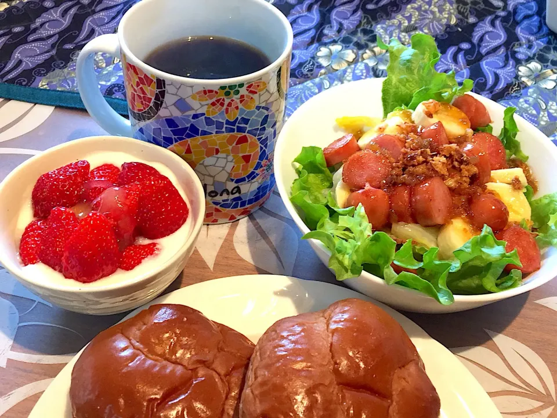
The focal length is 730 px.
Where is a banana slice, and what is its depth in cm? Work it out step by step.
Pixel: (443, 116)
Edges: (416, 108), (472, 132)
Apparent span = sqrt((472 - 416)^2 + (132 - 108)^2) = 61 px
True span ≈ 3.5 cm
Depth = focal length * true span / apparent span = 730 * 3.5 / 61 = 41.9 cm
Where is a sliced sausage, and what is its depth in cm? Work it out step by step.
Pixel: (431, 202)
Edges: (431, 177), (432, 226)
Apparent span = sqrt((432 - 431)^2 + (226 - 177)^2) = 49 px
True span ≈ 2.5 cm
Depth = focal length * true span / apparent span = 730 * 2.5 / 49 = 37.2 cm
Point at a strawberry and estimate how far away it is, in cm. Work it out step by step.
Pixel: (91, 250)
Edges: (79, 281), (104, 215)
Apparent span = sqrt((104 - 79)^2 + (281 - 215)^2) = 71 px
True span ≈ 3.3 cm
Depth = focal length * true span / apparent span = 730 * 3.3 / 71 = 33.9 cm
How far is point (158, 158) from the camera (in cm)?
38.8
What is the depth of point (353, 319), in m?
0.329
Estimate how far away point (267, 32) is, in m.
0.399
